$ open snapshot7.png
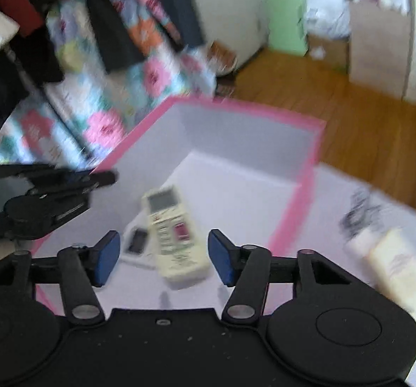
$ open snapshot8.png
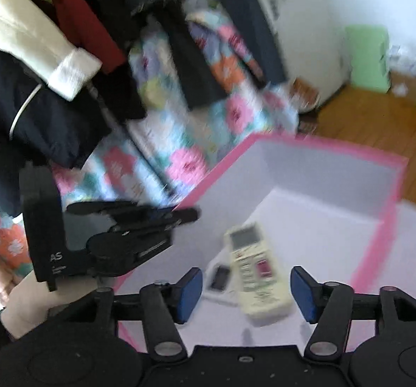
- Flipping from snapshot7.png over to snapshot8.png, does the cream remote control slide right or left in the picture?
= right
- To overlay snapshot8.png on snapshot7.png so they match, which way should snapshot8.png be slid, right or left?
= left
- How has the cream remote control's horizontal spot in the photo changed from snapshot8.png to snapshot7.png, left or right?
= left
